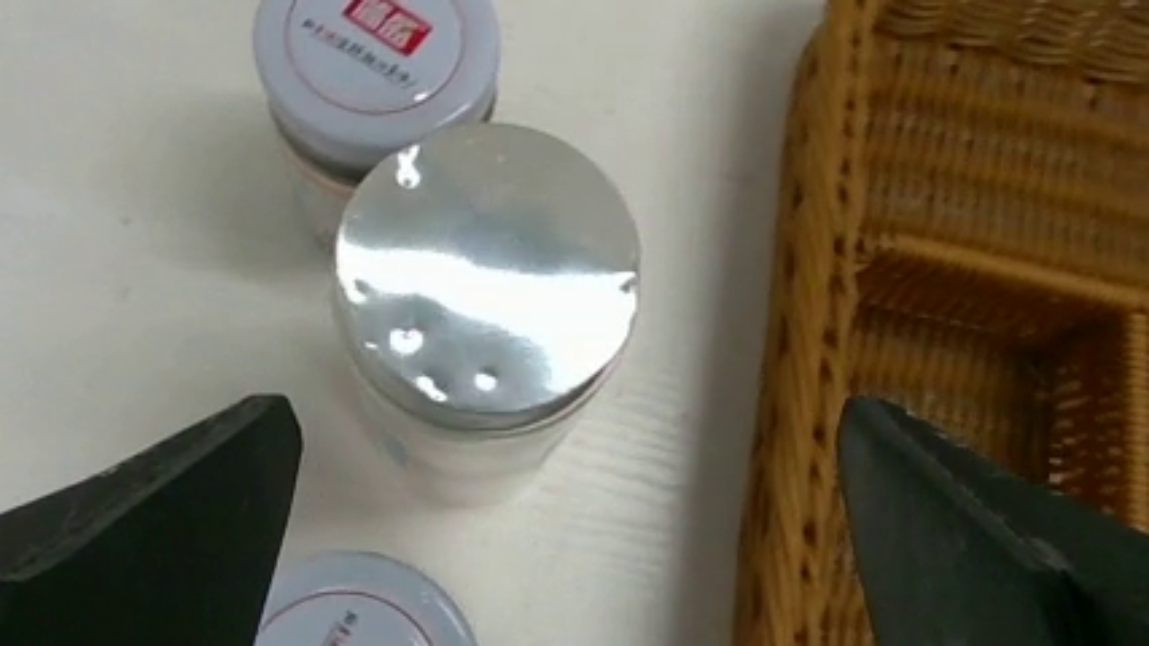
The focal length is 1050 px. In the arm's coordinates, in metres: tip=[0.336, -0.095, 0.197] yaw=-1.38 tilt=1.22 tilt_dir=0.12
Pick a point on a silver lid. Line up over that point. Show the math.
Silver lid: pixel (488, 248)
Going straight down, the gripper lands at: (474, 552)
Error right in the picture ≈ -0.009 m
Error up in the picture ≈ 0.041 m
Picture right, in the arm's axes = (cos(yaw), sin(yaw)) = (cos(-1.38), sin(-1.38)) = (0.190, -0.982)
Picture up, in the arm's axes = (-sin(yaw), cos(yaw)) = (0.982, 0.190)
Move = error right × picture right + error up × picture up = -0.009 × (0.190, -0.982) + 0.041 × (0.982, 0.190) = (0.039, 0.017) m
Goal = tip + move = (0.336, -0.095) + (0.039, 0.017) = (0.375, -0.078) m
Distance to move = √(0.039² + 0.017²) = 0.043 m
Lined up before the move (within 0.02 m)? 0.043 ≥ 0.02, so no
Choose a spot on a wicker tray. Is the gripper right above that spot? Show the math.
Wicker tray: pixel (1128, 203)
Going straight down, the gripper lands at: (474, 552)
Error right in the picture ≈ 0.234 m
Error up in the picture ≈ 0.127 m
Picture right, in the arm's axes = (cos(yaw), sin(yaw)) = (cos(-1.38), sin(-1.38)) = (0.190, -0.982)
Picture up, in the arm's axes = (-sin(yaw), cos(yaw)) = (0.982, 0.190)
Move = error right × picture right + error up × picture up = 0.234 × (0.190, -0.982) + 0.127 × (0.982, 0.190) = (0.169, -0.206) m
Goal = tip + move = (0.336, -0.095) + (0.169, -0.206) = (0.505, -0.301) m
Distance to move = √(0.169² + (-0.206)²) = 0.266 m
Lined up (within 0.02 m)? 0.266 ≥ 0.02, so no
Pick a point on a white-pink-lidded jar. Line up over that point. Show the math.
White-pink-lidded jar: pixel (375, 33)
Going straight down, the gripper lands at: (474, 552)
Error right in the picture ≈ -0.035 m
Error up in the picture ≈ 0.117 m
Picture right, in the arm's axes = (cos(yaw), sin(yaw)) = (cos(-1.38), sin(-1.38)) = (0.190, -0.982)
Picture up, in the arm's axes = (-sin(yaw), cos(yaw)) = (0.982, 0.190)
Move = error right × picture right + error up × picture up = -0.035 × (0.190, -0.982) + 0.117 × (0.982, 0.190) = (0.108, 0.057) m
Goal = tip + move = (0.336, -0.095) + (0.108, 0.057) = (0.444, -0.038) m
Distance to move = √(0.108² + 0.057²) = 0.122 m
Lined up before the move (within 0.02 m)? 0.122 ≥ 0.02, so no
